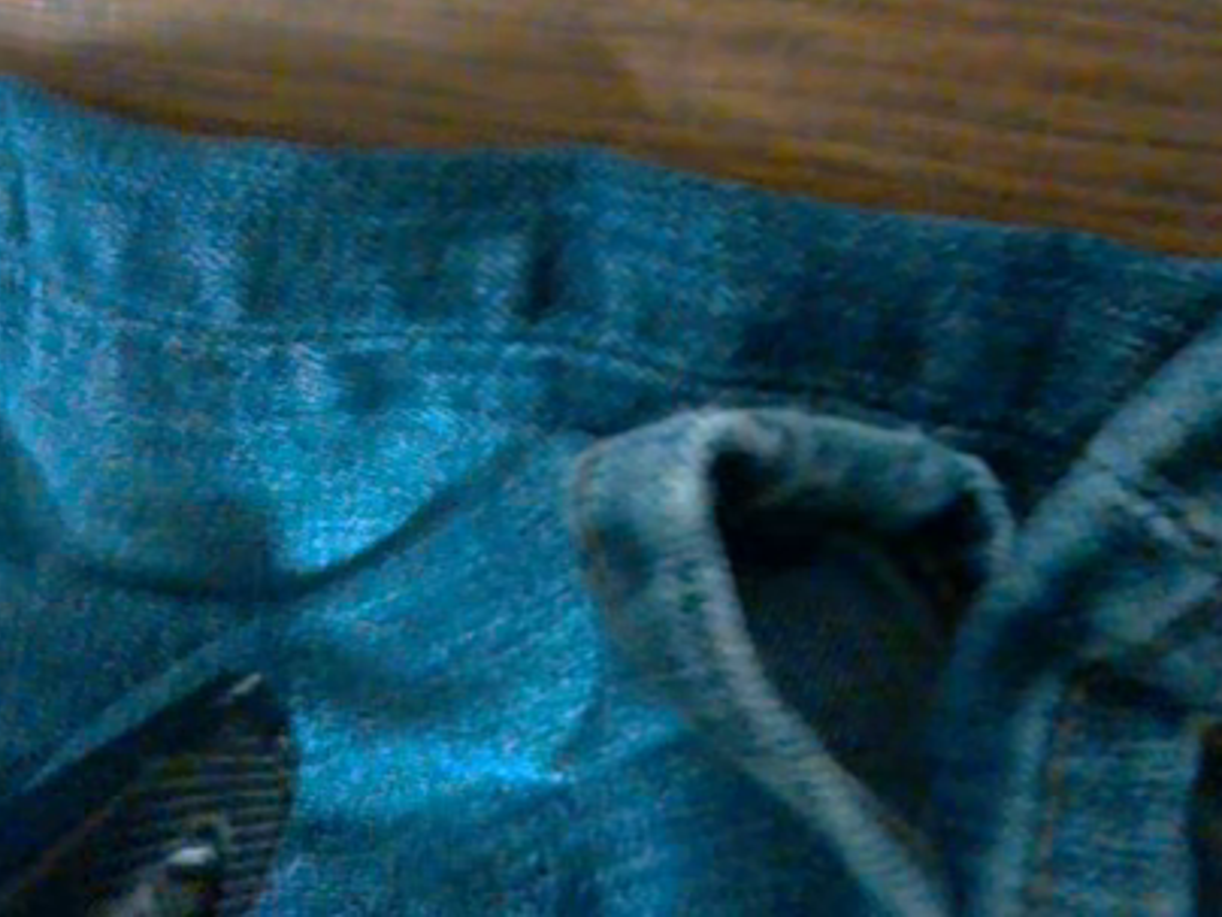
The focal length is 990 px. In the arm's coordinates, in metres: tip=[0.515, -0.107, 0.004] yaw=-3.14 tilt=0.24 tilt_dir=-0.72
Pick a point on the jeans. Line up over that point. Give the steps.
Jeans: pixel (757, 528)
Spot straight below the gripper: (654, 729)
Error right in the picture: about 0.010 m
Error up in the picture: about 0.021 m
Picture right, in the arm's axes = (cos(yaw), sin(yaw)) = (cos(-3.14), sin(-3.14)) = (-1.000, -0.002)
Picture up, in the arm's axes = (-sin(yaw), cos(yaw)) = (0.002, -1.000)
Move = error right * picture right + error up * picture up = 0.010 * (-1.000, -0.002) + 0.021 * (0.002, -1.000) = (-0.010, -0.021) m
Goal = tip + move = (0.515, -0.107) + (-0.010, -0.021) = (0.505, -0.128) m
Distance to move = sqrt((-0.010)^2 + (-0.021)^2) = 0.023 m
Already lined up (within 0.02 m)? 0.023 >= 0.02, so no
